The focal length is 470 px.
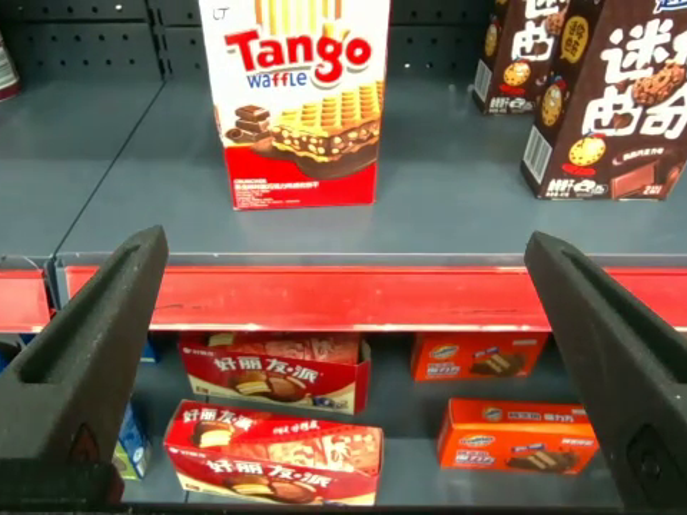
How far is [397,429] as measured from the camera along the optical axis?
64.8 cm

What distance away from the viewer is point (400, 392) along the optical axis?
26.96 inches

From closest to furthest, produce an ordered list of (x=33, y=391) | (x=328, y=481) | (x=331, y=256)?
(x=33, y=391), (x=331, y=256), (x=328, y=481)

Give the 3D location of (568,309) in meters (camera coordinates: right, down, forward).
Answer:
(0.049, 0.011, 0.105)

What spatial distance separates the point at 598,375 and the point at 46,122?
0.471 metres

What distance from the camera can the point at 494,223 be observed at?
0.324m

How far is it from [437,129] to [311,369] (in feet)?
1.121

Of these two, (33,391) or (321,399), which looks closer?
(33,391)

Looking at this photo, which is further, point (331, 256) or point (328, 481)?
point (328, 481)

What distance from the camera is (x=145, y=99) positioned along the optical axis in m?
0.452

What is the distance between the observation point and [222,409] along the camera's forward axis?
53.2cm

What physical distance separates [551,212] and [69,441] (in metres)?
0.334

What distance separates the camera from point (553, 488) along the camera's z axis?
59.9cm

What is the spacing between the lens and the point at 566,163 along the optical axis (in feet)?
1.081

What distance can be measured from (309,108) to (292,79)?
0.071ft

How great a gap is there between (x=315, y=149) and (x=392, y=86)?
0.212 m

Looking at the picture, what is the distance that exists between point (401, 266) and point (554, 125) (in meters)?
0.141

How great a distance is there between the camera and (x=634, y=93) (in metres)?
0.297

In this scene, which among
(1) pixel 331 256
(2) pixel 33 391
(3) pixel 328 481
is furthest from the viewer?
(3) pixel 328 481

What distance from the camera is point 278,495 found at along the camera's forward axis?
1.741ft

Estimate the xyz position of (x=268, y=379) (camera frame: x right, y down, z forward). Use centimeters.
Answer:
(-10.1, 16.5, 62.5)

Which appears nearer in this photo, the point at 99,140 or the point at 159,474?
the point at 99,140

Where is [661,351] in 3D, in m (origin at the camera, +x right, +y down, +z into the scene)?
(0.057, 0.017, 0.087)
